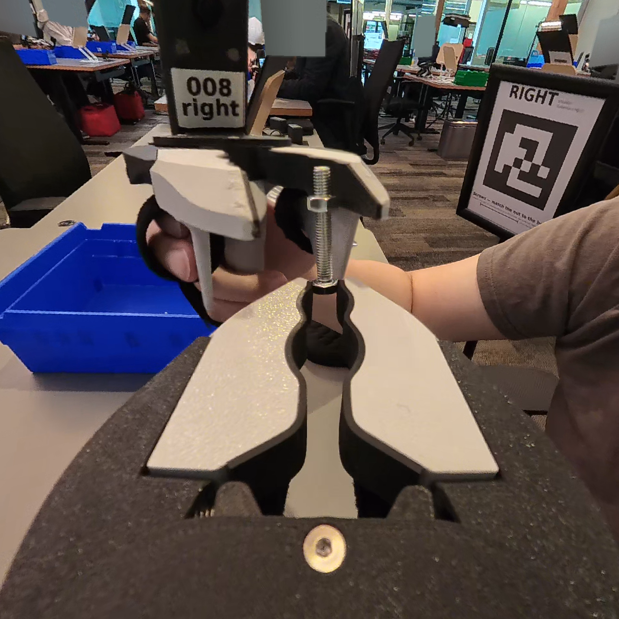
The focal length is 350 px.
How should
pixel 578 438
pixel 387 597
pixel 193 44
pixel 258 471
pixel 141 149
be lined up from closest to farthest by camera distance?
pixel 387 597 < pixel 258 471 < pixel 141 149 < pixel 193 44 < pixel 578 438

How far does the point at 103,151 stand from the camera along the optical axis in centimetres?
365.1

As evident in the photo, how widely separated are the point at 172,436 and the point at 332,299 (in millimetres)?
265

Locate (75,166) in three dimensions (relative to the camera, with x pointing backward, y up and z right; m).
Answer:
(-1.380, 0.547, -0.886)

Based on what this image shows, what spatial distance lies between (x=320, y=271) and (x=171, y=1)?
0.153m

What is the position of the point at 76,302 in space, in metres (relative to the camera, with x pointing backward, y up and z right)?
(-0.514, 0.010, -0.328)

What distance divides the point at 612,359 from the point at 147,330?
0.446 meters

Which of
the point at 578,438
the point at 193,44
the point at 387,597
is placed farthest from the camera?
the point at 578,438

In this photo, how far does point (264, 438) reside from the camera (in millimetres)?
70

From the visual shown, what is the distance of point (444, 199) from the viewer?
2.965 meters

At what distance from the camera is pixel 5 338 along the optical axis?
1.266ft

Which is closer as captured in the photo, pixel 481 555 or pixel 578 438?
pixel 481 555

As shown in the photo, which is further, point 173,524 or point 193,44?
point 193,44

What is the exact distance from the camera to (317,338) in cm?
46.2

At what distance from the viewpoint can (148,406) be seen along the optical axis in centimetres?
7.7

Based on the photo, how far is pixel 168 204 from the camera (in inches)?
4.62

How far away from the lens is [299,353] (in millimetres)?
102

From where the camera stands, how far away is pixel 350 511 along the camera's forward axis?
12.34 inches

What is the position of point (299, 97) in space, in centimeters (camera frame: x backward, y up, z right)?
(-191.0, 117.1, -4.6)

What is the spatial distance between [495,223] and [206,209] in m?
0.810

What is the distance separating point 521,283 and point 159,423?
358 millimetres

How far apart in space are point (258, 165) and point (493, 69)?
0.708 m

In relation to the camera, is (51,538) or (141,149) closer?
(51,538)
